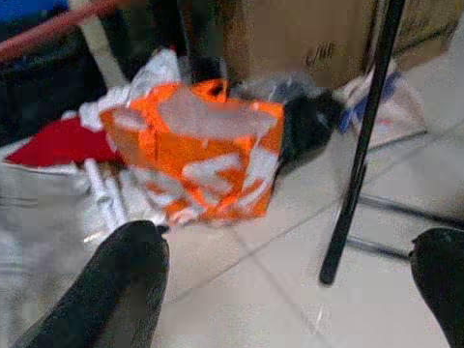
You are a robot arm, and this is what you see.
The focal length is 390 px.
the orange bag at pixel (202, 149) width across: 0.34 metres
